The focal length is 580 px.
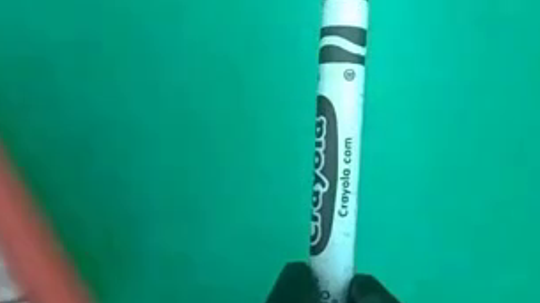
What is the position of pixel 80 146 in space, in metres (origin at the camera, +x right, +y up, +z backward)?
(-0.077, 0.002, -0.236)

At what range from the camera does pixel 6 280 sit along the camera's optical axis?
0.789ft

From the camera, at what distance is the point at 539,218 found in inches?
9.80

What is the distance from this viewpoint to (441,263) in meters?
0.247

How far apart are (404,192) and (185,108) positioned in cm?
9.9

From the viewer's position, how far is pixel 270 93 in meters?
0.241

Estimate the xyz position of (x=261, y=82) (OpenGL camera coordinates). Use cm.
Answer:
(-0.4, 2.8, -24.1)

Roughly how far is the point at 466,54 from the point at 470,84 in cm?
1.3

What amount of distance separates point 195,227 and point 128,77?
0.221ft

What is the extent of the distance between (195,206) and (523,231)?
5.62 inches

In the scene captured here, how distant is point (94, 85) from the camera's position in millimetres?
236

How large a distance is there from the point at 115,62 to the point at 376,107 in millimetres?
108

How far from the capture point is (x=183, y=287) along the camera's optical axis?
242 millimetres

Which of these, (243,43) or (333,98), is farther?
(243,43)

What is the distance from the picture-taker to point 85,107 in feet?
0.774

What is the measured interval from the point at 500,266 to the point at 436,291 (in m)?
0.030

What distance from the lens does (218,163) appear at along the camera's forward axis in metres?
0.241

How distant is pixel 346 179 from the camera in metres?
0.098

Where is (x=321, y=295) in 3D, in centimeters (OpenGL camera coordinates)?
(0.8, -2.4, -9.3)

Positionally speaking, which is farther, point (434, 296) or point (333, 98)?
point (434, 296)
